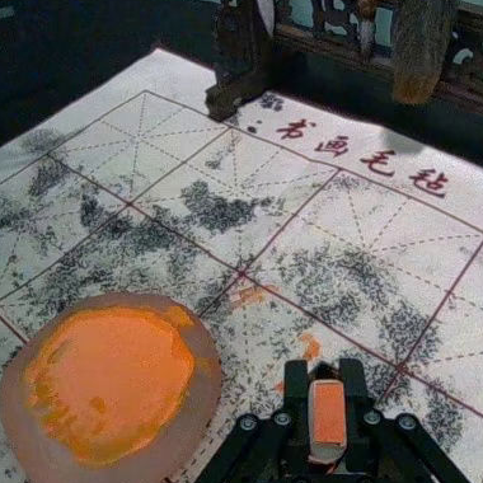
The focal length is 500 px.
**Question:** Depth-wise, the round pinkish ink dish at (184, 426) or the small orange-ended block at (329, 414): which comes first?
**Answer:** That's the small orange-ended block.

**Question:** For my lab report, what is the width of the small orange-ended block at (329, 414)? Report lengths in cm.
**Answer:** Close to 1.0 centimetres.

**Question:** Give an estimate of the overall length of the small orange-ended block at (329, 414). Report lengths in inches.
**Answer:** I'd say 0.9 inches.

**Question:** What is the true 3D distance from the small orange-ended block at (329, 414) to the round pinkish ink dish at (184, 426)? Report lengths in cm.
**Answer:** Just about 9.4 centimetres.

